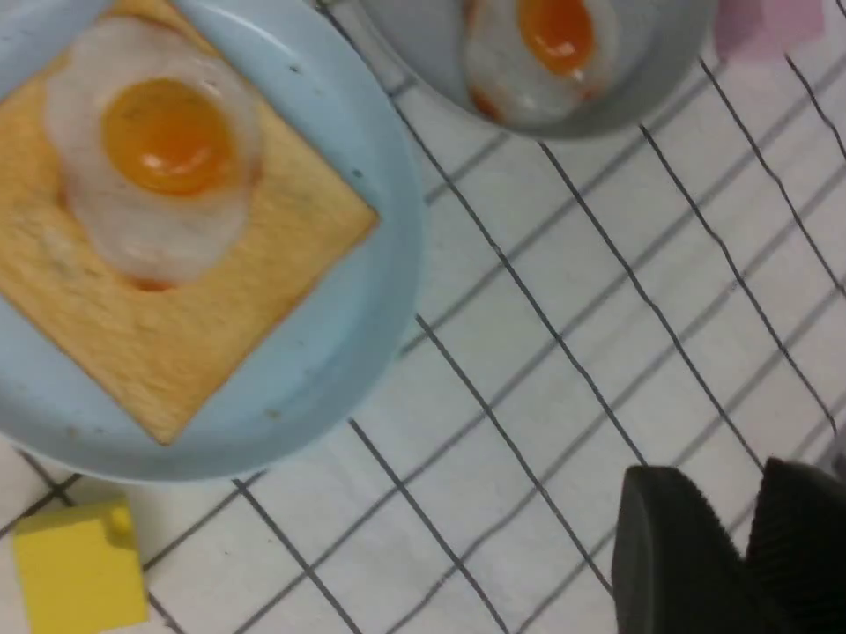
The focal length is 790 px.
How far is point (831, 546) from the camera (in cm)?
9.6
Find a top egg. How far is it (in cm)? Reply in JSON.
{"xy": [538, 49], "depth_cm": 34.7}
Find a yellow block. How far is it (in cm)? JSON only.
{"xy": [73, 544], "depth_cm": 25.9}
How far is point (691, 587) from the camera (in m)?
0.09
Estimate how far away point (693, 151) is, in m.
0.39
